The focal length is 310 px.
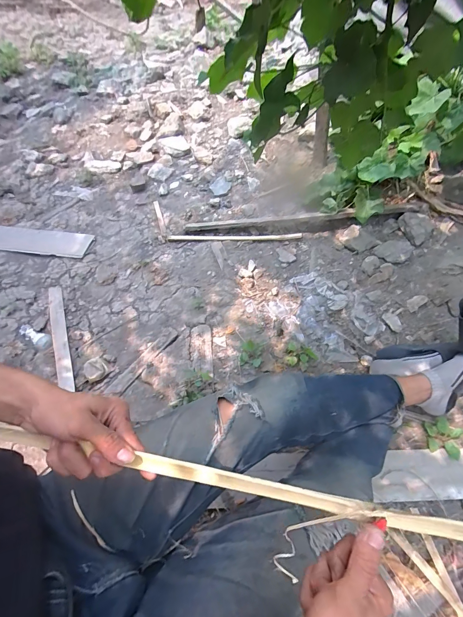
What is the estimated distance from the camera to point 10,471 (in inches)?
16.16

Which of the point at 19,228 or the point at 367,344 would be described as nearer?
the point at 367,344

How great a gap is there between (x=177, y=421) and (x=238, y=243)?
0.79 meters

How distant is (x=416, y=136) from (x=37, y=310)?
1.26 m

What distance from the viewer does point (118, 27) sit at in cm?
212.0

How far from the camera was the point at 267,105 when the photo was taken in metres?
0.54

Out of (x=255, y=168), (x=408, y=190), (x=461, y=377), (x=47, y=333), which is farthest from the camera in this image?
(x=255, y=168)

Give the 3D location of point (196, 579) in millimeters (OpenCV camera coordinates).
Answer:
(-45, 346, 389)

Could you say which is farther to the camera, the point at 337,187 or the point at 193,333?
the point at 337,187

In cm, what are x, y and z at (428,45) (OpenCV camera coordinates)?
(32.5, -43.4, 50.4)

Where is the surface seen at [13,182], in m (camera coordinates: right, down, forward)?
(-0.919, -0.530, 1.287)

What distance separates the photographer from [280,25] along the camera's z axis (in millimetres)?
524

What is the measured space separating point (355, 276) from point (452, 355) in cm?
40.0

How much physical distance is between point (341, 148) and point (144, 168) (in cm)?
90.3

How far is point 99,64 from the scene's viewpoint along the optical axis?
204.1 cm

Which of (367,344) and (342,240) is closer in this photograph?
(367,344)

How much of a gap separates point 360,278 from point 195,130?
1040 millimetres

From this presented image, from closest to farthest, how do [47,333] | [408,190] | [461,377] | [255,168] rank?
[461,377]
[47,333]
[408,190]
[255,168]

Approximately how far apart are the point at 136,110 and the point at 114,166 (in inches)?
16.41

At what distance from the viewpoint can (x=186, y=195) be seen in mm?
1287

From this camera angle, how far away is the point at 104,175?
1309mm

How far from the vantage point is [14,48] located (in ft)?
5.85

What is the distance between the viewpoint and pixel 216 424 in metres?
0.49
